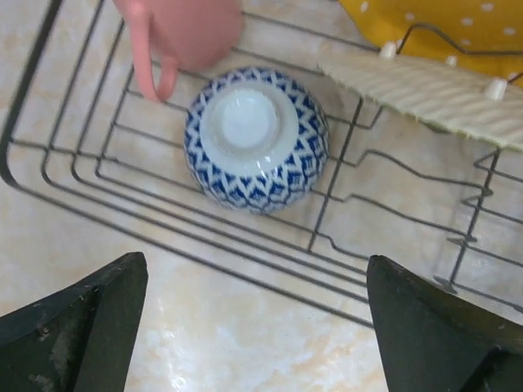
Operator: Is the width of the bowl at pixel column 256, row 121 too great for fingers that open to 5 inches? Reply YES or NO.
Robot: NO
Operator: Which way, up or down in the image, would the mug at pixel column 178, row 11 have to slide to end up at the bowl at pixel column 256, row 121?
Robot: down
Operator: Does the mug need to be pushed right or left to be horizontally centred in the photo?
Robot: right
